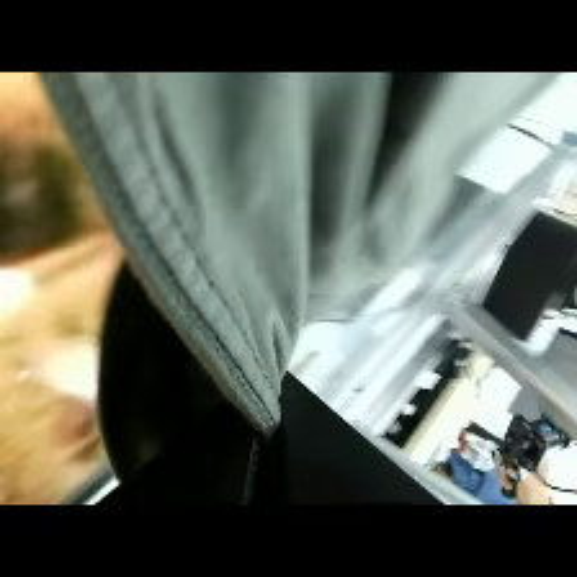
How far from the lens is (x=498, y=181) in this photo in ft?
1.779

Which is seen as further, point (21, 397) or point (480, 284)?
point (480, 284)

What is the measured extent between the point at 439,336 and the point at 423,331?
0.305 feet

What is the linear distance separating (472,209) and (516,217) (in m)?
0.158

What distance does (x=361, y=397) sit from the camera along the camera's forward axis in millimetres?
502

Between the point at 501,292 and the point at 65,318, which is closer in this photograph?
the point at 65,318

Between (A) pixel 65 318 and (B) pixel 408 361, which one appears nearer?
(A) pixel 65 318

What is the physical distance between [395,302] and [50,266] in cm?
33.3

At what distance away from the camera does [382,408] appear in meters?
0.578

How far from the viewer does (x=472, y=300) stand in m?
0.570

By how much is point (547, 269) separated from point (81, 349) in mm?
572

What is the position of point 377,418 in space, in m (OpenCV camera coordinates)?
(0.101, 0.112, 0.579)

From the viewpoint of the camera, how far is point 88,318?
0.607 ft

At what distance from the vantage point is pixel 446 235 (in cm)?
49.2

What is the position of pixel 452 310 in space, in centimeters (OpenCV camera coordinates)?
(16.4, 1.1, 55.4)

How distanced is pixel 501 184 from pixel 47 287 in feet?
1.574

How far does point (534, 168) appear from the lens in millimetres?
629

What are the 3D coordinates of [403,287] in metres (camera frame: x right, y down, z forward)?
(0.099, -0.008, 0.457)

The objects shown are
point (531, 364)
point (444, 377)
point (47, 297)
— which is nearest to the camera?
point (47, 297)

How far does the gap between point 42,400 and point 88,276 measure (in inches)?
1.75

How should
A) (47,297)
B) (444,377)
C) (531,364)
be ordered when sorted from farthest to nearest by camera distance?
(444,377) → (531,364) → (47,297)

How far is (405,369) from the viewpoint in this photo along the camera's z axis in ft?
1.884

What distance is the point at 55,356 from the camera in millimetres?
185
